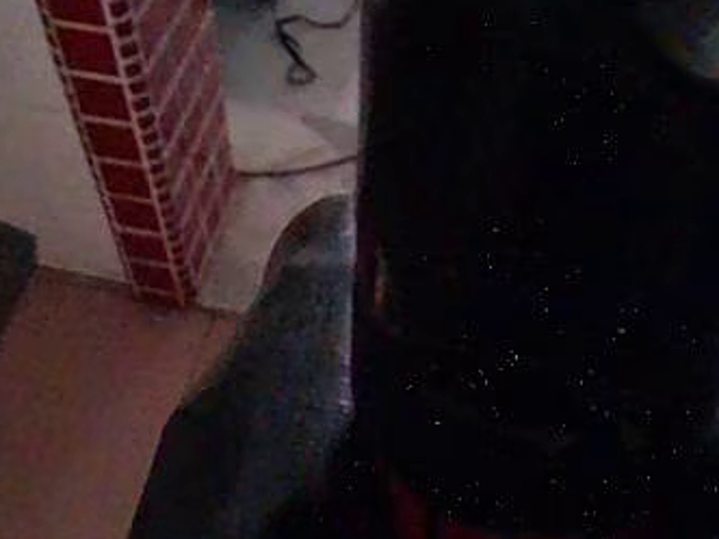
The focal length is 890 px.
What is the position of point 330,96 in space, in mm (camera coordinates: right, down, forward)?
(-38, -224, 1139)

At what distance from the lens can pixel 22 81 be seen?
73.5 cm

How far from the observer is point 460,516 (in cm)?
6.3

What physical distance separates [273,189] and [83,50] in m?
0.403

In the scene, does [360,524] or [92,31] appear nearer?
[360,524]

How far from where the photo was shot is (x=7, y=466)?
34.54 inches

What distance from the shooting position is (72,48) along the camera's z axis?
672mm

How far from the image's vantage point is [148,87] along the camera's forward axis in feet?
2.341

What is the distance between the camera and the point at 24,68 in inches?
28.27

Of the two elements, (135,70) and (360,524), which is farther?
(135,70)

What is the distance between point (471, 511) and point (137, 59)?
2.199 feet

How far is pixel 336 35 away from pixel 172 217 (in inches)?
18.75

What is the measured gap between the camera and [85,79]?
2.290 feet

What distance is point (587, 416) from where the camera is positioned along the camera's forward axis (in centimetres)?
5.7

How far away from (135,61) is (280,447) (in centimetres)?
66.7

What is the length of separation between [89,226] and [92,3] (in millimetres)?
313

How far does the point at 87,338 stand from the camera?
94.5 centimetres

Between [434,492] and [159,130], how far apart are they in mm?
729

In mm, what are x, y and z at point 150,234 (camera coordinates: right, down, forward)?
(-198, -34, 860)

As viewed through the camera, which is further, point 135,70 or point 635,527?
point 135,70

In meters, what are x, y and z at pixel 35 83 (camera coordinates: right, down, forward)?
(-0.264, -0.153, 0.731)
